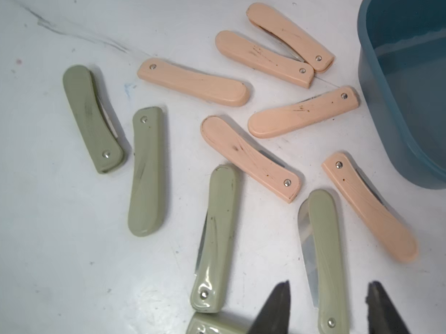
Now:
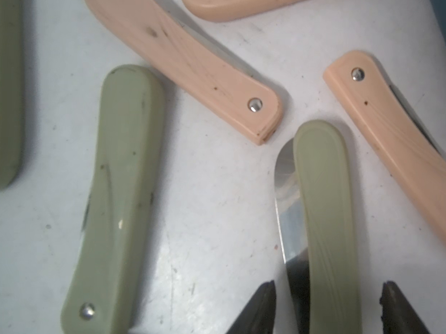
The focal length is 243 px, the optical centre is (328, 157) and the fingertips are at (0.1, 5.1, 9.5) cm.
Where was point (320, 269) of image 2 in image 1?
[323, 270]
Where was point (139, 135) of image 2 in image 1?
[230, 201]
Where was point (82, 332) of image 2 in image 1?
[201, 305]
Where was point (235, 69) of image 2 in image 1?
[277, 164]
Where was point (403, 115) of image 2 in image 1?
[363, 185]
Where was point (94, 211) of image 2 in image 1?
[208, 241]
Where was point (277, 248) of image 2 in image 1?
[299, 259]
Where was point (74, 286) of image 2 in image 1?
[197, 283]
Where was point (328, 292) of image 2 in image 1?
[328, 282]
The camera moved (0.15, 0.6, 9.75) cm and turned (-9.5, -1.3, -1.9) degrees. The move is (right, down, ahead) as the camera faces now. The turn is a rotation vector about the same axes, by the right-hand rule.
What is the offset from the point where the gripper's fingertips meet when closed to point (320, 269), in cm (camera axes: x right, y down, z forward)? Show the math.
In image 1: (323, 270)
Lens distortion: small, but non-square pixels can throw off triangulation
Estimated depth ≈ 9.4 cm
Right of the camera ≈ -0.3 cm
Down from the camera ≈ 4.1 cm
Offset = (right, down, depth) − fingertips = (-0.3, 4.1, 9.4) − (0.1, 5.1, 9.5) = (-0.4, -1.0, -0.1) cm
Would the fingertips close on that exact spot? yes
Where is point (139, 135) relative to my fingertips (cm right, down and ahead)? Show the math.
In image 1: (230, 201)
Lens distortion: small
With the camera's turn undone = (230, 201) rotated by (9.5, 1.3, 1.9) degrees = (237, 157)
Shift in x = 237 − 139 = 98 px
Pixels from centre = 237 − 328 = -91 px
Depth = (focal length × move right − pixels from centre × move ahead) ÷ shift = (243 × 0.15 − (-91) × 9.75) ÷ 98 = (36.45 − (-887.25)) ÷ 98 = 923.7 ÷ 98 = 9.4 cm
Right of the camera = (x − centre x) × depth ÷ focal length = (139 − 328) × 9.4 ÷ 243 = -7.3 cm
Down from the camera = (y − centre y) × depth ÷ focal length = (135 − 157) × 9.4 ÷ 243 = -0.9 cm
Offset = (right, down, depth) − fingertips = (-7.3, -0.9, 9.4) − (0.1, 5.1, 9.5) = (-7.4, -6.0, -0.1) cm
Would the fingertips close on that exact spot? no
